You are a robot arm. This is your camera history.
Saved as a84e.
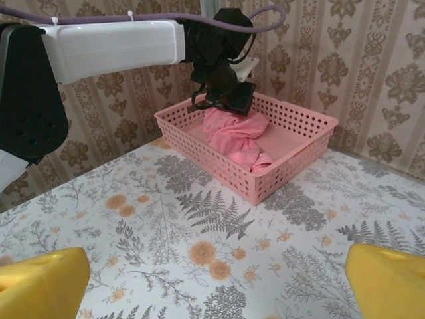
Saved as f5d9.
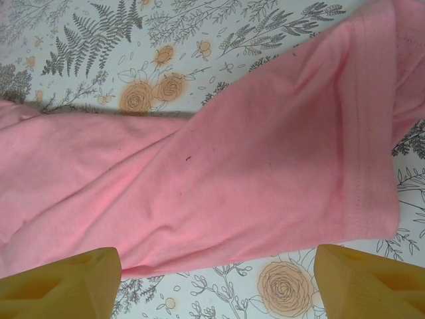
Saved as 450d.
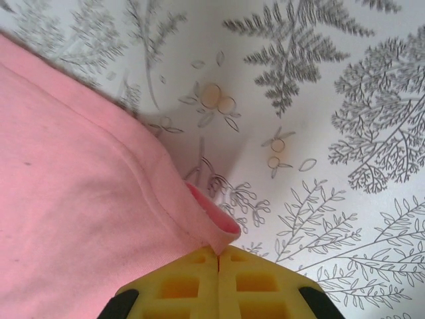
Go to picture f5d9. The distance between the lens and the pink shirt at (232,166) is 20.2 cm.
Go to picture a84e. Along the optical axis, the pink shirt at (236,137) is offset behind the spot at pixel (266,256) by 21.9 cm.
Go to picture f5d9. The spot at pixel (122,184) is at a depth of 24.7 cm.
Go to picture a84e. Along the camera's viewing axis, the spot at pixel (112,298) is 35.5 cm out.
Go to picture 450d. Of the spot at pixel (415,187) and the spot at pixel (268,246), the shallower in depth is the spot at pixel (415,187).
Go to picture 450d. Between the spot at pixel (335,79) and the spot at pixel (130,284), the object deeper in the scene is the spot at pixel (335,79).
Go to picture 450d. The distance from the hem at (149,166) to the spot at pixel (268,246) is 8.0 cm.
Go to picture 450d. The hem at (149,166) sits 14.6 cm from the camera.
